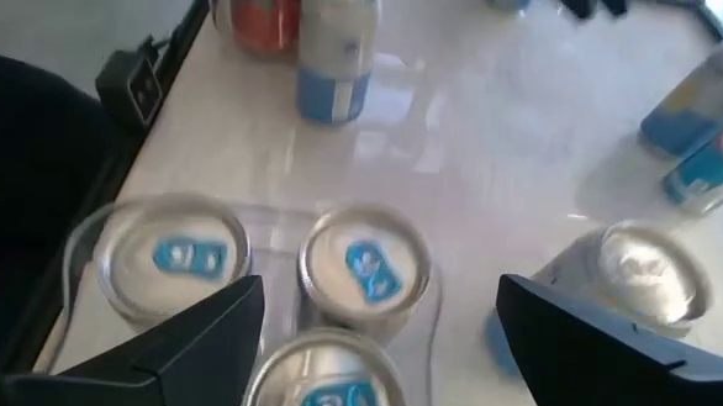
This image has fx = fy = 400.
**Question:** Should a gripper that must stay clear of the red can at pixel column 264, row 19 avoid moving left from the blue can at pixel column 698, row 184, as seen by the camera?
**Answer:** Yes

**Question:** If the red can at pixel column 264, row 19 were mistakenly moved to exactly where the silver can at pixel column 624, row 267 is, would it shift to the left or right?
**Answer:** Right

**Question:** To separate the silver can at pixel column 624, row 267 from the gripper, is it good advice to move the silver can at pixel column 624, row 267 toward the camera image's left?
**Answer:** No

**Question:** With a gradient filter shading the lower part of the frame, which of the silver can at pixel column 624, row 267 or the red can at pixel column 264, row 19 receives heavier shading?
**Answer:** The silver can

**Question:** Subtracting the camera distance of the red can at pixel column 264, row 19 from that of the silver can at pixel column 624, row 267, is the result positive or negative?
**Answer:** Negative

